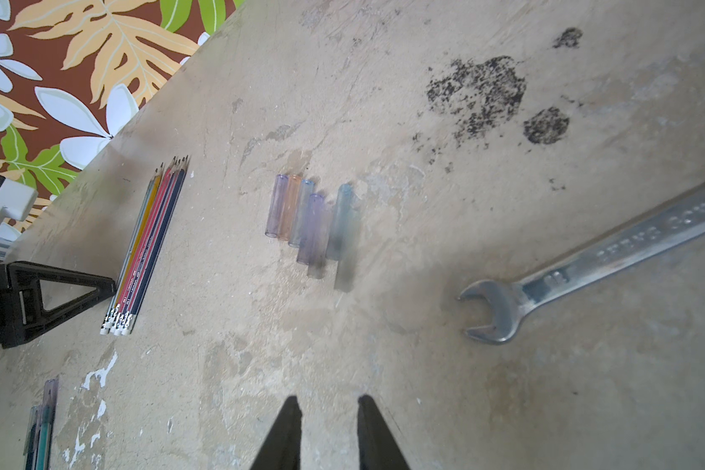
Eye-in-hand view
forward distance from the fingertips along the gripper's pointing direction to the steel wrench = 35 mm.
TCP centering move for the steel wrench = 119 mm right / 41 mm up.
